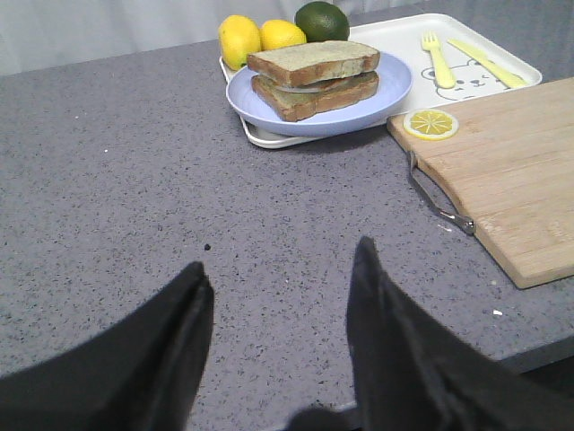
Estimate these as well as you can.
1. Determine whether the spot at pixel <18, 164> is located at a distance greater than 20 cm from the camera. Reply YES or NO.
YES.
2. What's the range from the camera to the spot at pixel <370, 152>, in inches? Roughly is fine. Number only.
19
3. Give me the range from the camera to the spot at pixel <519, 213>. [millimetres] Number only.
371
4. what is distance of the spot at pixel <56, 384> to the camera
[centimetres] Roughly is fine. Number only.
6
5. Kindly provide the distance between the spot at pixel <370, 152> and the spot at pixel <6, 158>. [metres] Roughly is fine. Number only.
0.43
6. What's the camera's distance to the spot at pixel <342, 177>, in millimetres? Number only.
451
